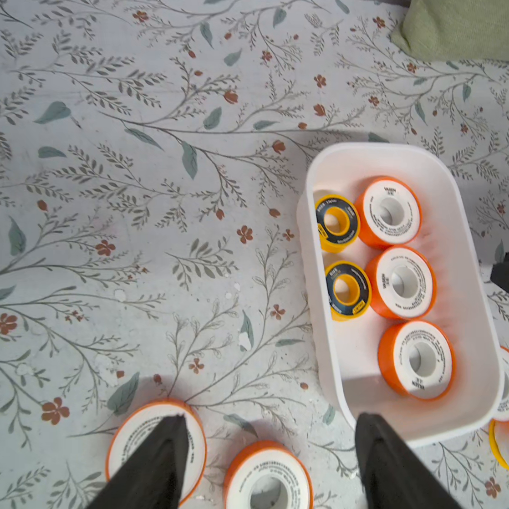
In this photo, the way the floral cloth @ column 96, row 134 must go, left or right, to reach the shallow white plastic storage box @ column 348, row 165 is right.
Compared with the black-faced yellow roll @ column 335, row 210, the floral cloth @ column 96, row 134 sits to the left in the photo.
